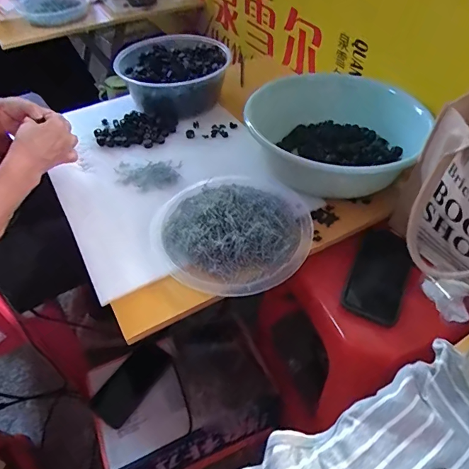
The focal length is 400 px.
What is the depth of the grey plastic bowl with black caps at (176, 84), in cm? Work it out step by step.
Opposite edges: (113, 61), (231, 61)
True size ~ 24.9 cm
Size in pixels = 231 - 113 = 118 px
Distance = focal length * true size / size in pixels = 400 * 24.9 / 118 = 84.4 cm
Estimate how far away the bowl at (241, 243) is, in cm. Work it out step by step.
Opposite edges: (150, 236), (313, 236)
True size ~ 24.5 cm
Size in pixels = 313 - 150 = 163 px
Distance = focal length * true size / size in pixels = 400 * 24.5 / 163 = 60.1 cm
